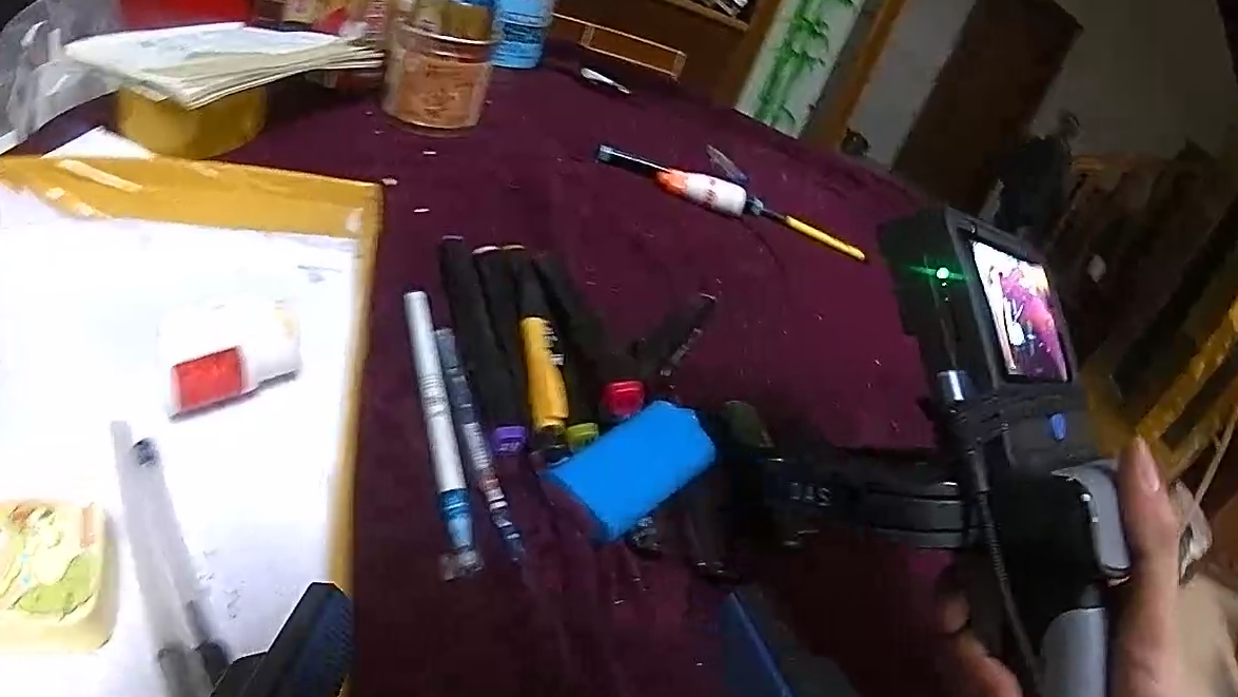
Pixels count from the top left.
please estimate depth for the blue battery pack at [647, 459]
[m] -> 0.242 m.
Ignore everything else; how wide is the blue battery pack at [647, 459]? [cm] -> 3.4 cm.
